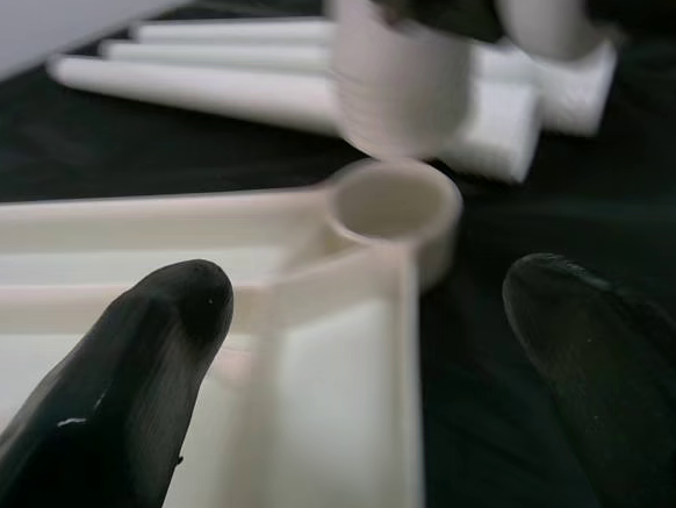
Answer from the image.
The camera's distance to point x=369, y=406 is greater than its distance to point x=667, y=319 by 10.3 cm.
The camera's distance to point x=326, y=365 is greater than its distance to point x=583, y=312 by 11.2 cm.
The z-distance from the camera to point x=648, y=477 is 6.5 cm.
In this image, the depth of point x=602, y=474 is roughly 7.3 cm.
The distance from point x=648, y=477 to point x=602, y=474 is 0.9 cm.
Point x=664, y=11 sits 6.8 cm from the camera.
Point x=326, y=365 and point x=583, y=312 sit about 12.5 cm from each other.
